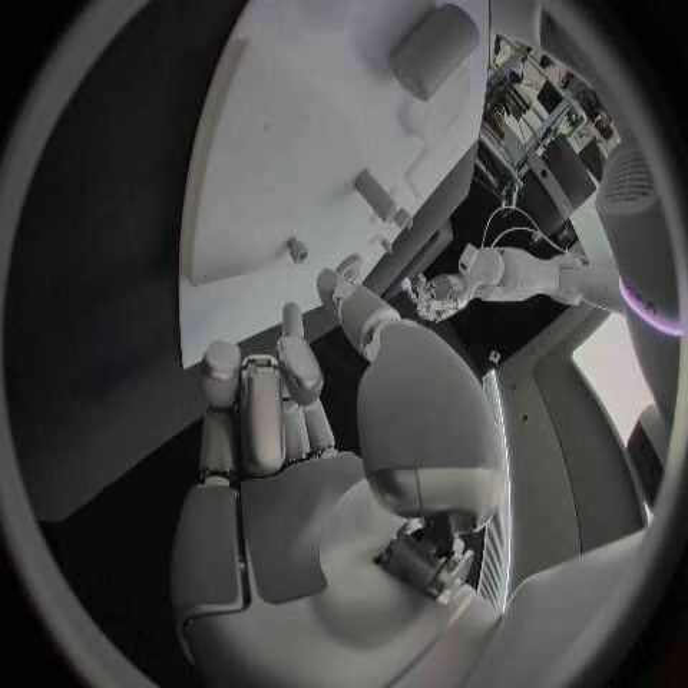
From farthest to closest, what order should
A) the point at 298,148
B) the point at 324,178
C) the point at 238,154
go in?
1. the point at 324,178
2. the point at 298,148
3. the point at 238,154

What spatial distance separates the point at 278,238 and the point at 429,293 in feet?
1.307

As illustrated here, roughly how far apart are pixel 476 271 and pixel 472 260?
0.026m

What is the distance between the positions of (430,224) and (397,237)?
219mm

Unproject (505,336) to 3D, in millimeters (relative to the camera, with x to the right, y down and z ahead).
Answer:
(2785, -87, 2517)

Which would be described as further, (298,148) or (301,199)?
(301,199)

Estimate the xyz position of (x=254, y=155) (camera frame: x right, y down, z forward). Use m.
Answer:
(-0.042, -0.075, 0.074)

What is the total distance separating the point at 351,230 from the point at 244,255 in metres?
0.147

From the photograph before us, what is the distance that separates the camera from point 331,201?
0.153 m

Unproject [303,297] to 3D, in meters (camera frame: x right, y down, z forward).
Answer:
(-0.051, -0.052, 0.270)

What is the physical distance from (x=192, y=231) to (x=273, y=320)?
0.178 m

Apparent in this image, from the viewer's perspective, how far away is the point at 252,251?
12.5 centimetres

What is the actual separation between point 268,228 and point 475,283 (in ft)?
1.580

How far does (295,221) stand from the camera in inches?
5.47

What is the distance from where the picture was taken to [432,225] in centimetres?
54.6

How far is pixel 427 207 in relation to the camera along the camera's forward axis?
37.1 centimetres

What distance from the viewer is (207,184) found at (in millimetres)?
65

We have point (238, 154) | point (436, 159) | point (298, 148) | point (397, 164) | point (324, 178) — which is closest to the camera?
point (238, 154)

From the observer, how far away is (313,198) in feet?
0.436

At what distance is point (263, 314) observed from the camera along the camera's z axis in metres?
0.224

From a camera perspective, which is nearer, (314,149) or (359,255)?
(314,149)

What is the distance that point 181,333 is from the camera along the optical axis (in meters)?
0.132

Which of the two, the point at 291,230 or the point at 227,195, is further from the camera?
the point at 291,230
